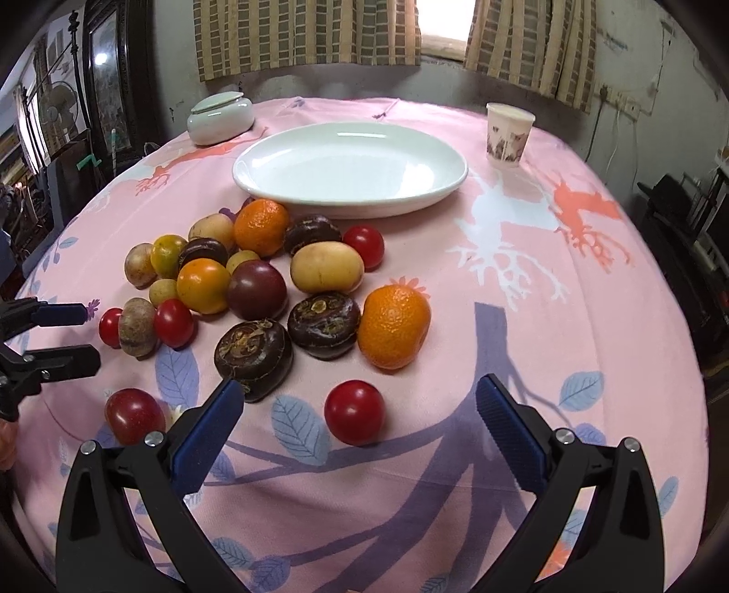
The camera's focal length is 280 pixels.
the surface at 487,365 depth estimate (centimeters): 15.6
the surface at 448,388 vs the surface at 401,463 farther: surface at 448,388
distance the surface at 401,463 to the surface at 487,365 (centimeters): 7.8
